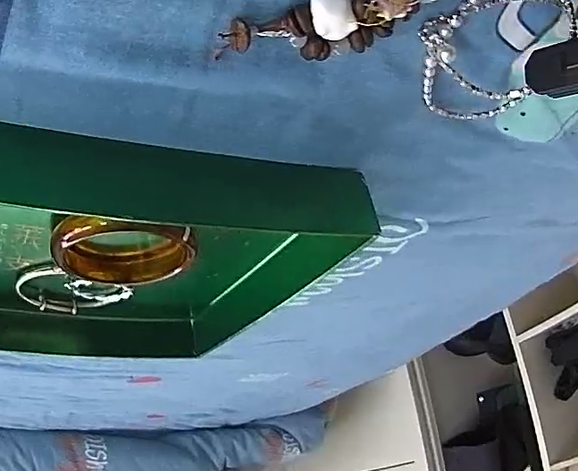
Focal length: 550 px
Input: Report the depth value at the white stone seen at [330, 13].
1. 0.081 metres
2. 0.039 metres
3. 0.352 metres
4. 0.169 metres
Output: 4. 0.169 metres
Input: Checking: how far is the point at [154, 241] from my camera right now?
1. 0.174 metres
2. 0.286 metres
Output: 2. 0.286 metres
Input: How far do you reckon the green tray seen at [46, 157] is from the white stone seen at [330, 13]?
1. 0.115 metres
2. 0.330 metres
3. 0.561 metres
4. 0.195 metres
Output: 1. 0.115 metres
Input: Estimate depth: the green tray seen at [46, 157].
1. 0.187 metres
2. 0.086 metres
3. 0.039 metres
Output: 1. 0.187 metres
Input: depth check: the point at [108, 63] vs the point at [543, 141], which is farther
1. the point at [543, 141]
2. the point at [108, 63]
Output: 1. the point at [543, 141]
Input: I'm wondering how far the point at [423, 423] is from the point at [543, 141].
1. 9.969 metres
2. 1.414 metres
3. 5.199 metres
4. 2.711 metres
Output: 2. 1.414 metres
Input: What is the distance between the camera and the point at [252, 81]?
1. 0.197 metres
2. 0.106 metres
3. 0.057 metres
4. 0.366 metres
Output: 1. 0.197 metres
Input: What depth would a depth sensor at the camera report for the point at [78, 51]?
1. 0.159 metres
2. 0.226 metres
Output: 1. 0.159 metres
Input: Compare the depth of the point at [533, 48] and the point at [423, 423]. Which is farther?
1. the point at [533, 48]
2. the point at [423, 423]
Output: 2. the point at [423, 423]
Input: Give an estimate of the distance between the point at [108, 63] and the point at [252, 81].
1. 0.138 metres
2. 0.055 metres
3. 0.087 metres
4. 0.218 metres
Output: 2. 0.055 metres
